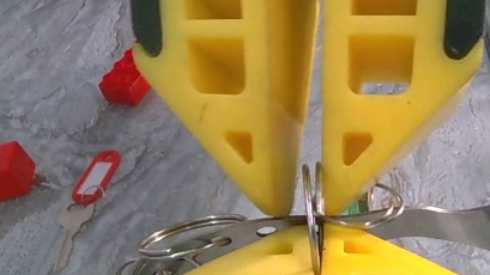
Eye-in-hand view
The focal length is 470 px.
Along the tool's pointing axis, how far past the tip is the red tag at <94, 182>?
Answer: 20.3 centimeters ahead.
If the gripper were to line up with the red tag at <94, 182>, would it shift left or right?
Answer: I'd say left.
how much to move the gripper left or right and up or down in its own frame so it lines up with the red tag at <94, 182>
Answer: You'd move 15.9 centimeters to the left and 14.3 centimeters down.
